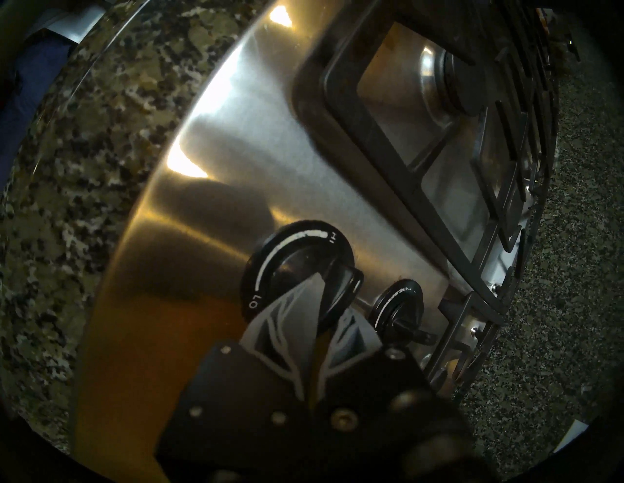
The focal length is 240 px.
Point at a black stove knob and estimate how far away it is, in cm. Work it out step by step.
Position in the image: (304, 249)
Edges: (247, 265), (360, 283)
Size in the image = sqrt((360 - 247)^2 + (283 - 265)^2) = 114 px
Physical size ≈ 5.4 cm
Depth = focal length * physical size / size in the image = 240 * 5.4 / 114 = 11.4 cm
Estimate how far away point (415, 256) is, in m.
0.185
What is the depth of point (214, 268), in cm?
10.1
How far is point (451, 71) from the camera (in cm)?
15.6
